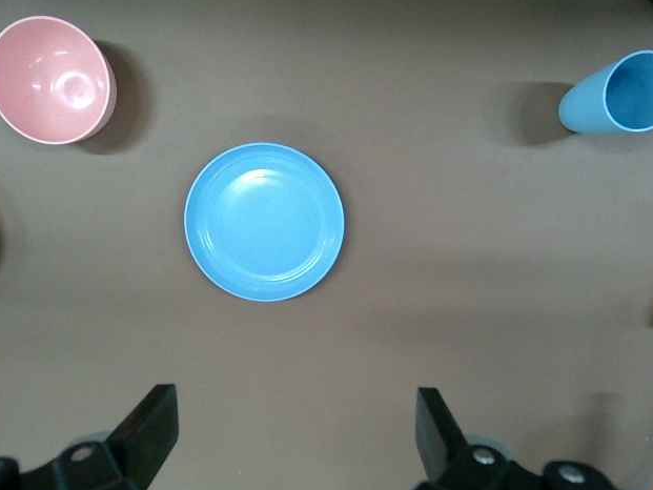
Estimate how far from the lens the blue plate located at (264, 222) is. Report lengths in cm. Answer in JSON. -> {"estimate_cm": 52.4}
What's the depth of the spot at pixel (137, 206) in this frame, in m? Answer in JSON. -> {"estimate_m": 0.526}
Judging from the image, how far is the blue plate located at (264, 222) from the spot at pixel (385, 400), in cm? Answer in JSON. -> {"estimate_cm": 29.9}
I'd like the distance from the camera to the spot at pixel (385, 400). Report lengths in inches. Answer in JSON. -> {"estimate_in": 22.4}
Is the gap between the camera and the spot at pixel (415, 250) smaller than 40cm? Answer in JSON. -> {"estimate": false}
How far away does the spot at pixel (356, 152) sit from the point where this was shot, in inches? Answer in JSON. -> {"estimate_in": 20.3}
